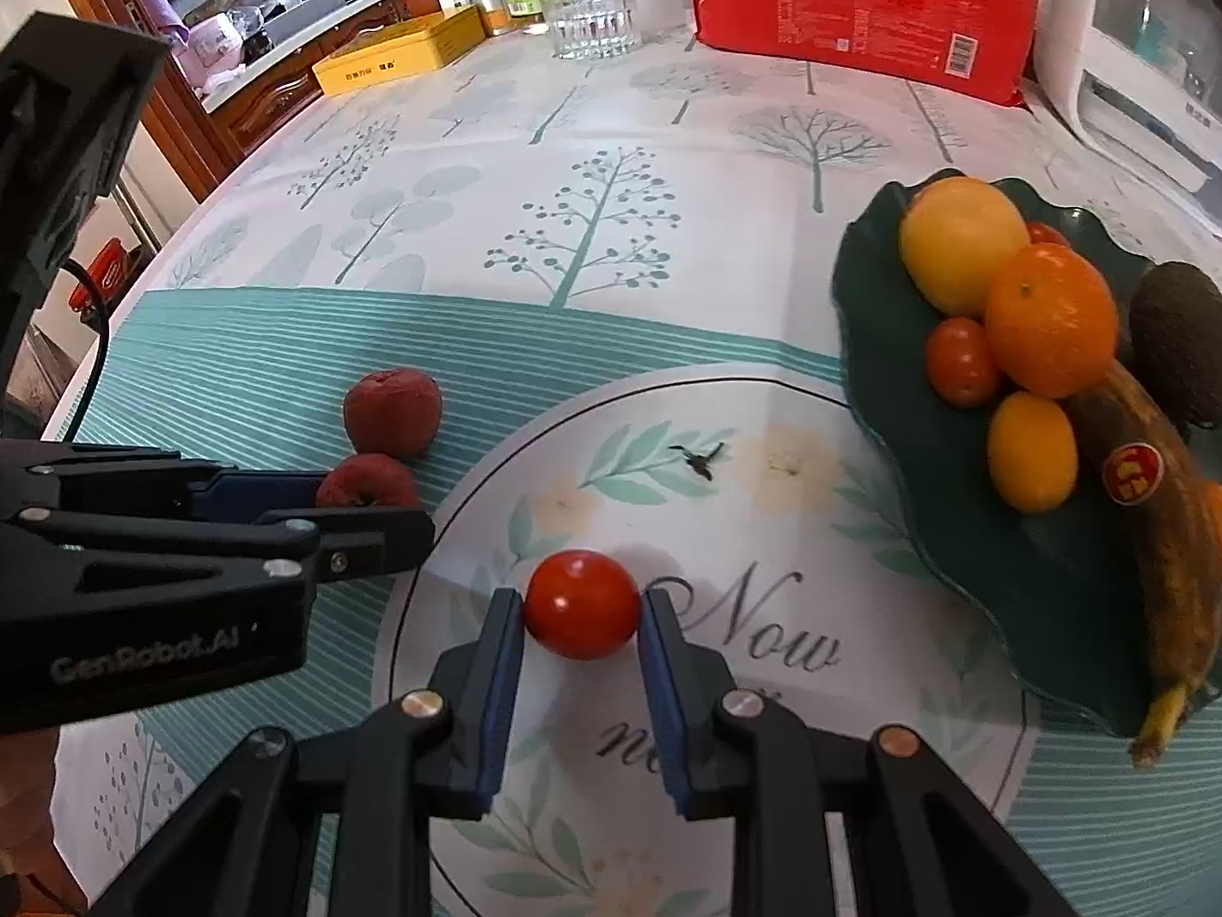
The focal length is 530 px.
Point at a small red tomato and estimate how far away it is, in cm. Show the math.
Position in the image: (582, 605)
Edges: (524, 605), (638, 605)
Apparent size = 638 − 524 = 114 px
Real size ≈ 2.6 cm
Distance = focal length × real size / apparent size = 530 × 2.6 / 114 = 12.1 cm
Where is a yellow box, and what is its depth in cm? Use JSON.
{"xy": [398, 51], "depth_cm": 38.8}
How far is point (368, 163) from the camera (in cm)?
31.0
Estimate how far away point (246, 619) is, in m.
0.069
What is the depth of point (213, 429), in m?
0.213
